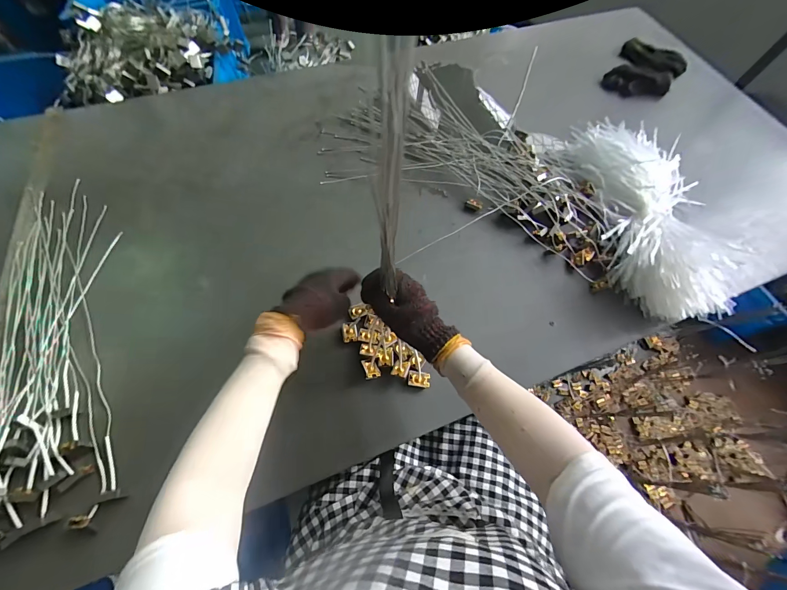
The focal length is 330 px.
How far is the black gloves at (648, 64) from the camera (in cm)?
96.8
